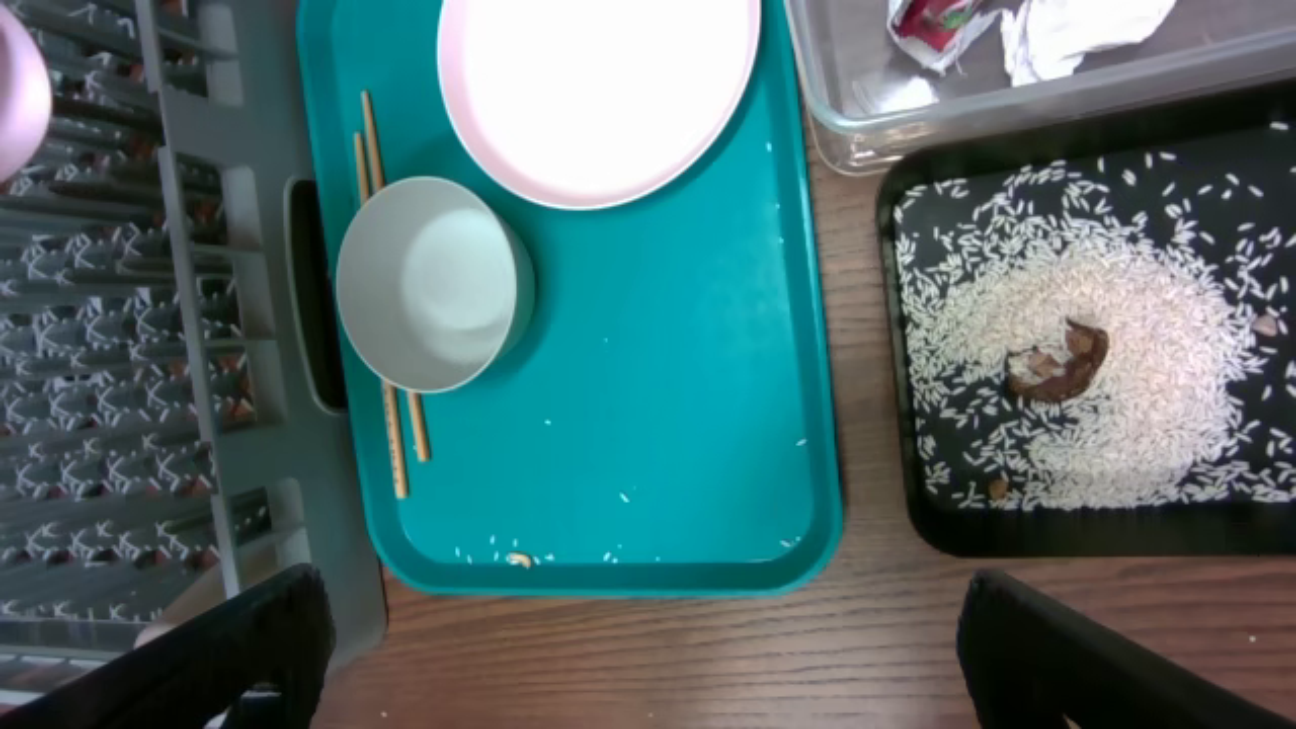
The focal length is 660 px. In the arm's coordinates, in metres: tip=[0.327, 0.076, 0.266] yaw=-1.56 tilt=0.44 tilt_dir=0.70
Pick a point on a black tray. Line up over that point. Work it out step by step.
Black tray: at (1211, 124)
Spot straight below the gripper: (790, 381)
Gap right in the image ≈ 0.177 m
Gap up in the image ≈ 0.120 m
Image right, in the arm's axes = (cos(yaw), sin(yaw)) = (cos(-1.56), sin(-1.56)) = (0.011, -1.000)
Image up, in the arm's axes = (-sin(yaw), cos(yaw)) = (1.000, 0.011)
Move = gap right × image right + gap up × image up = 0.177 × (0.011, -1.000) + 0.120 × (1.000, 0.011) = (0.122, -0.176) m
New position = tip + move = (0.327, 0.076) + (0.122, -0.176) = (0.449, -0.100) m
Distance to move = √(0.122² + (-0.176)²) = 0.214 m
Lined up before the move (within 0.02 m)? 0.214 ≥ 0.02, so no
